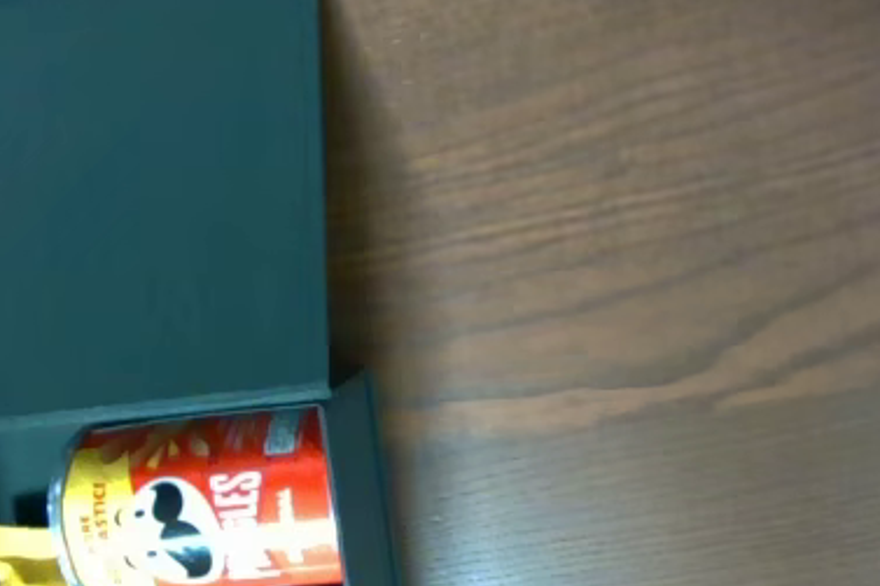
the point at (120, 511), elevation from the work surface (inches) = 2.7
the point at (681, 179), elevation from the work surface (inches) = 0.0
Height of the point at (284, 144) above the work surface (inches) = 1.6
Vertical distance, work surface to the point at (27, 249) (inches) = 2.1
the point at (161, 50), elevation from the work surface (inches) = 0.7
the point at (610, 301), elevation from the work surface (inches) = 0.0
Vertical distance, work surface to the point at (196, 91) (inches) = 1.1
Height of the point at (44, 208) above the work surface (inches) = 1.8
